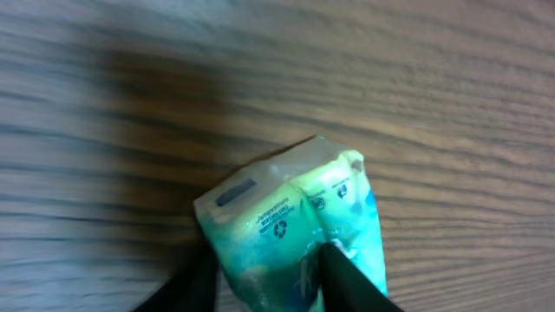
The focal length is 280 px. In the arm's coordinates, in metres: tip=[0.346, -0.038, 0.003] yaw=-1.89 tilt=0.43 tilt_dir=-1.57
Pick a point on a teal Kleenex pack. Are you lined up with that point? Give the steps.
Teal Kleenex pack: pixel (293, 204)
Spot straight below the gripper: (274, 258)
Error right in the picture: about 0.003 m
Error up in the picture: about 0.023 m
Picture right, in the arm's axes = (cos(yaw), sin(yaw)) = (cos(-1.89), sin(-1.89)) = (-0.314, -0.949)
Picture up, in the arm's axes = (-sin(yaw), cos(yaw)) = (0.949, -0.314)
Move = error right * picture right + error up * picture up = 0.003 * (-0.314, -0.949) + 0.023 * (0.949, -0.314) = (0.021, -0.010) m
New position = tip + move = (0.346, -0.038) + (0.021, -0.010) = (0.367, -0.048) m
Length of the move = sqrt(0.021^2 + (-0.010)^2) = 0.023 m
Lined up (within 0.02 m)? 0.023 >= 0.02, so no
